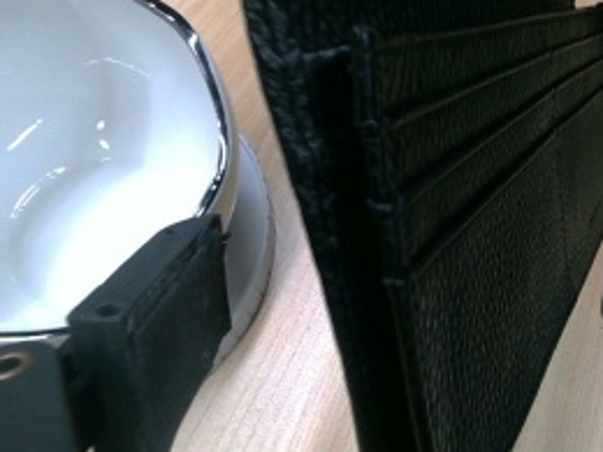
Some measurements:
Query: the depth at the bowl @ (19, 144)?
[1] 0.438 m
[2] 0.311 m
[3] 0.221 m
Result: [3]
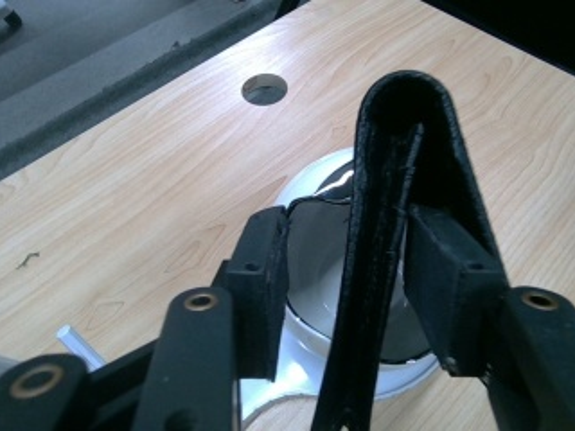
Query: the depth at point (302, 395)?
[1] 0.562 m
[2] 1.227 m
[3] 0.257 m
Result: [3]
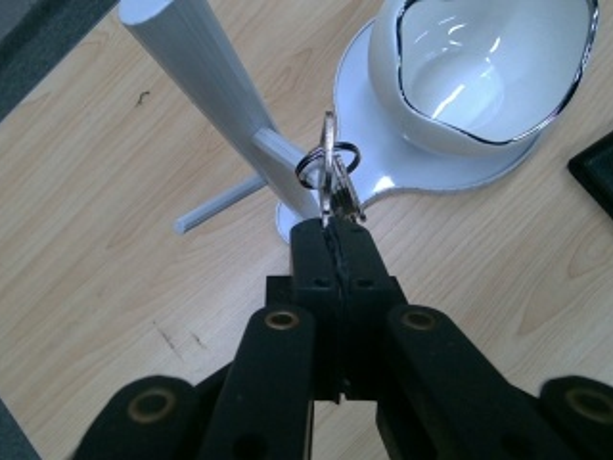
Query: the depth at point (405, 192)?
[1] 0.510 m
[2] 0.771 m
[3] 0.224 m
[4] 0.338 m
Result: [4]
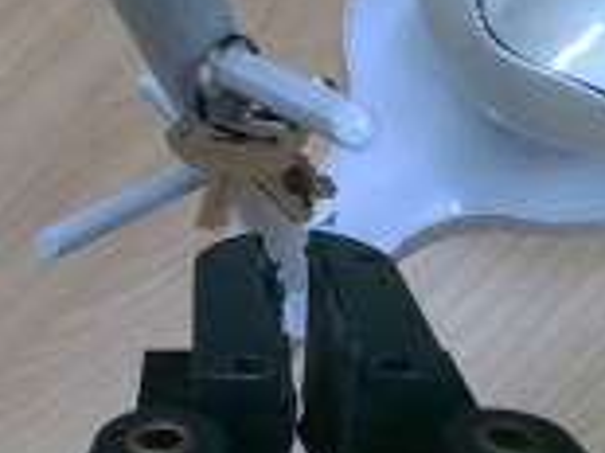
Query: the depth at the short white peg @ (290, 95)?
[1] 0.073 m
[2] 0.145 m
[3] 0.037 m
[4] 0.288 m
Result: [2]
